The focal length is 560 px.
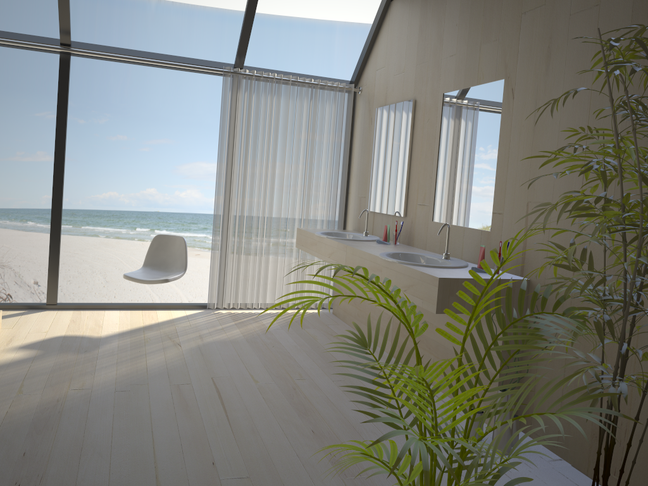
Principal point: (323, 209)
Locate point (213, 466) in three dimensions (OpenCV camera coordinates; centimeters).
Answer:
(-45, 105, 228)

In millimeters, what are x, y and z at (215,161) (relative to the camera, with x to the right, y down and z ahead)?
(-2877, -1265, 14851)

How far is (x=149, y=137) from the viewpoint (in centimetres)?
1443

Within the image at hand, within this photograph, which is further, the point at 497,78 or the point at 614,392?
the point at 497,78

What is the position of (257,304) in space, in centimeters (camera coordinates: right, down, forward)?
(-58, 84, 495)

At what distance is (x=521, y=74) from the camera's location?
9.88 feet

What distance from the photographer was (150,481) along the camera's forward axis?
2.14 m

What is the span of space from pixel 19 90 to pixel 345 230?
11.4 meters

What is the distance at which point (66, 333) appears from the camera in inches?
154

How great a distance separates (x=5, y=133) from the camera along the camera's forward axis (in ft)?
42.9

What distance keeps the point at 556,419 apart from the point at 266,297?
393 centimetres

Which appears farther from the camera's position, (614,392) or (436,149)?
(436,149)

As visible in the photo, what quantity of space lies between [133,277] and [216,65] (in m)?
1.93

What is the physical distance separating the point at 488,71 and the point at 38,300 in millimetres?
13471

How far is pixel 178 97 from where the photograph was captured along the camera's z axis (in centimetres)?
1455

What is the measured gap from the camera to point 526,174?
9.60 feet

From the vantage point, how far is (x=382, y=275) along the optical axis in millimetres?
3267

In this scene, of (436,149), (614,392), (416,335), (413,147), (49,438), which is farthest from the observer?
(413,147)

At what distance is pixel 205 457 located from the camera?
2350 millimetres

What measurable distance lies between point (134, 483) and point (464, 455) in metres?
1.35

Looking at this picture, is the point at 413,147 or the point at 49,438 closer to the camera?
the point at 49,438

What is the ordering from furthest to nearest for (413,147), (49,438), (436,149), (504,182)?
1. (413,147)
2. (436,149)
3. (504,182)
4. (49,438)

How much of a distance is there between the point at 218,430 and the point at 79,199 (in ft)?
41.7
